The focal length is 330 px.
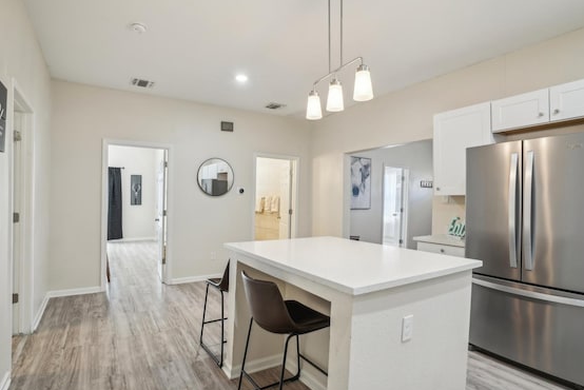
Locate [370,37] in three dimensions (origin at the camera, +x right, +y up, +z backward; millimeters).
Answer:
(689, 1384, -2939)

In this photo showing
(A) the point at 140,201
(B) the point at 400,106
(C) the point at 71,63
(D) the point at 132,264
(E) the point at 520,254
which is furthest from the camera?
(A) the point at 140,201

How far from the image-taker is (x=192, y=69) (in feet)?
12.1

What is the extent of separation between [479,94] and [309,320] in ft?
9.86

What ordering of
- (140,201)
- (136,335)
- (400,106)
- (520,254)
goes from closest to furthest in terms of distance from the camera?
(520,254) → (136,335) → (400,106) → (140,201)

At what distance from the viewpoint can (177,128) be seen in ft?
15.6

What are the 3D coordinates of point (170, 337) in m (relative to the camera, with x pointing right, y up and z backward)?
(-1.09, -1.28, -2.86)

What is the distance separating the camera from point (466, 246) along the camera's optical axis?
109 inches

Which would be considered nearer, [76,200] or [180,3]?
[180,3]

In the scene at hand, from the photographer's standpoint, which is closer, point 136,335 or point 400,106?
point 136,335

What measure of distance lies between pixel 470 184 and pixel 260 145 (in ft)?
11.3

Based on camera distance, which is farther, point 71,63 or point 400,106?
point 400,106

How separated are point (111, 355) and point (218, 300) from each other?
1.47m

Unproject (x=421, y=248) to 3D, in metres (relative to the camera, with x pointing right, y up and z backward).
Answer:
(1.31, -0.54, -3.32)

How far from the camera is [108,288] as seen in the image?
4.36 meters

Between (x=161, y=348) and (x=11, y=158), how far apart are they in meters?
1.79

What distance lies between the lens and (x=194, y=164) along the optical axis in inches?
192

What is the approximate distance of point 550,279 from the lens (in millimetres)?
2271

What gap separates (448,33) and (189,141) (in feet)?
11.6

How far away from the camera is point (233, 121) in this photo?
5204mm

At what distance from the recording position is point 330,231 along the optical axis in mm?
5521

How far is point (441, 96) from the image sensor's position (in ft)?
12.4

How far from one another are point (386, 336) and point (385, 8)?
90.7 inches
